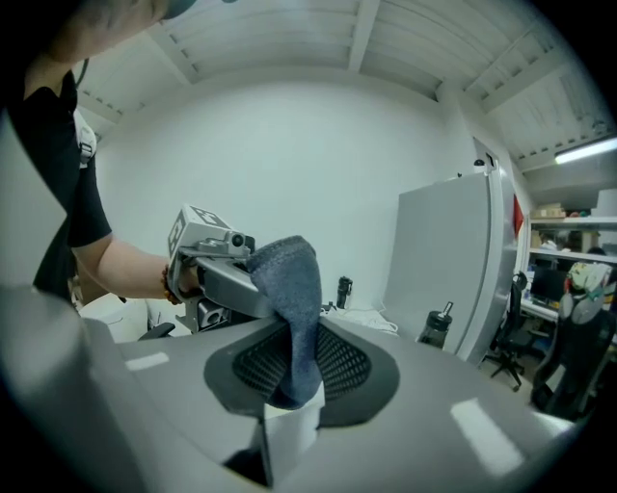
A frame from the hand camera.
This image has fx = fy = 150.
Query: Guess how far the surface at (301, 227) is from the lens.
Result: Looks like 88.8cm.
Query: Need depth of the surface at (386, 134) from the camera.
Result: Somewhere near 83.7cm.
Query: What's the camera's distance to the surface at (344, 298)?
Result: 83.6cm or so.
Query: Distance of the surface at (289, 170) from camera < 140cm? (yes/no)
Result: Yes
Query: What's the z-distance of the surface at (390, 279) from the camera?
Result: Around 77.3cm.
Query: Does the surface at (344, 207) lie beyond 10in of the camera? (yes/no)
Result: Yes
